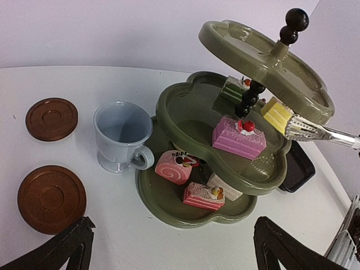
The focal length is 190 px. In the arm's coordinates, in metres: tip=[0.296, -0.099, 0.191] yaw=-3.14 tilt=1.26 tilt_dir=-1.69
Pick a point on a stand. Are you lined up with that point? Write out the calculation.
Stand: at (174, 104)
Spot straight below the gripper: (126, 261)
Gap right in the picture ≈ 0.020 m
Gap up in the picture ≈ 0.192 m
Picture right, in the arm's axes = (cos(yaw), sin(yaw)) = (cos(-3.14), sin(-3.14)) = (-1.000, -0.002)
Picture up, in the arm's axes = (-sin(yaw), cos(yaw)) = (0.002, -1.000)
Move = gap right × picture right + gap up × picture up = 0.020 × (-1.000, -0.002) + 0.192 × (0.002, -1.000) = (-0.020, -0.192) m
Target = tip + move = (0.296, -0.099) + (-0.020, -0.192) = (0.276, -0.291) m
Length of the move = √((-0.020)² + (-0.192)²) = 0.193 m
Lined up (within 0.02 m)? 0.193 ≥ 0.02, so no
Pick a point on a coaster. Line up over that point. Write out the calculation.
Coaster: at (52, 198)
Spot straight below the gripper: (126, 261)
Gap right in the picture ≈ -0.125 m
Gap up in the picture ≈ 0.064 m
Picture right, in the arm's axes = (cos(yaw), sin(yaw)) = (cos(-3.14), sin(-3.14)) = (-1.000, -0.002)
Picture up, in the arm's axes = (-sin(yaw), cos(yaw)) = (0.002, -1.000)
Move = gap right × picture right + gap up × picture up = -0.125 × (-1.000, -0.002) + 0.064 × (0.002, -1.000) = (0.125, -0.064) m
Target = tip + move = (0.296, -0.099) + (0.125, -0.064) = (0.421, -0.163) m
Length of the move = √(0.125² + (-0.064)²) = 0.140 m
Lined up already (within 0.02 m)? 0.140 ≥ 0.02, so no
